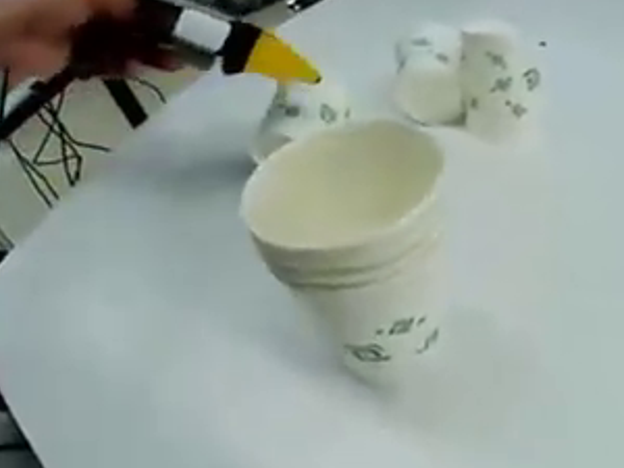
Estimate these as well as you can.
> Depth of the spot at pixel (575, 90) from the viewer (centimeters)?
33.8cm.
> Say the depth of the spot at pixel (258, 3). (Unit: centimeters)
473.1cm.
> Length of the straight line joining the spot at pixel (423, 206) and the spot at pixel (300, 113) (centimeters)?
20.6cm.
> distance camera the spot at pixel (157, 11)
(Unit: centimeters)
26.0cm.
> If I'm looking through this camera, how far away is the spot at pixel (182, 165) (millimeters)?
442mm.
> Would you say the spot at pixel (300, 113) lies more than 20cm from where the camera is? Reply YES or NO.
YES.
